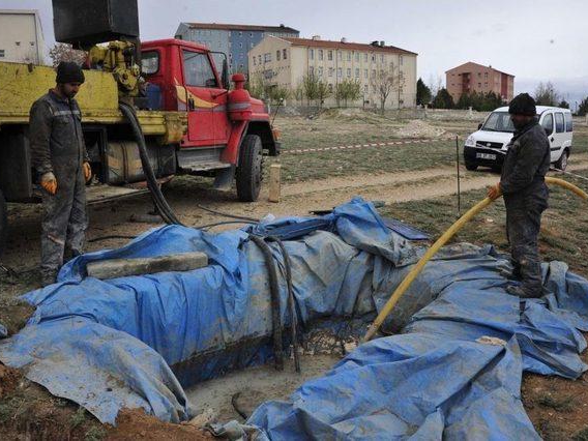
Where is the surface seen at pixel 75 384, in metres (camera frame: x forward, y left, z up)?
(3.21, 1.33, -1.00)

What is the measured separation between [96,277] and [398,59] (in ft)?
236

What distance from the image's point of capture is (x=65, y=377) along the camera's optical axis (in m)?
3.27

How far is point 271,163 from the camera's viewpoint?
1432 centimetres

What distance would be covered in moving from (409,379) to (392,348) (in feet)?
1.01

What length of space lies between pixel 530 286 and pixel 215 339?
2.97 metres

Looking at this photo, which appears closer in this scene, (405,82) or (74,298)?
(74,298)

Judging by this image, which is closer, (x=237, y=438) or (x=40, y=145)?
(x=237, y=438)

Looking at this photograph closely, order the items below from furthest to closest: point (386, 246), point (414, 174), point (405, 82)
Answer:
point (405, 82)
point (414, 174)
point (386, 246)

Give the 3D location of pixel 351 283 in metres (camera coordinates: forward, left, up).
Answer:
(5.91, -0.63, -0.69)

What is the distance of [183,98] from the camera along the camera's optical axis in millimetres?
8104

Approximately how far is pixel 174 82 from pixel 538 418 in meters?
6.66

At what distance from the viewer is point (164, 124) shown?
298 inches

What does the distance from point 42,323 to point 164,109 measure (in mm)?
4942

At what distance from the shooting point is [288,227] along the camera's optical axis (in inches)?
247

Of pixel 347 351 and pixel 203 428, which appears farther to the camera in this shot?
pixel 347 351

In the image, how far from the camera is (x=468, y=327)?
4.37 m

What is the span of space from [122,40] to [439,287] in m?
5.34

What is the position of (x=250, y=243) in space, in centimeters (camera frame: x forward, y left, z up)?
(557, 46, -24)

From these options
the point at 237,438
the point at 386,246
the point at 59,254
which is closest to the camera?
the point at 237,438

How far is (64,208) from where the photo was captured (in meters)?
5.03

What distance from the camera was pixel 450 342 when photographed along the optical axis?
3.76 m

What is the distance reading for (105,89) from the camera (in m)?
6.46
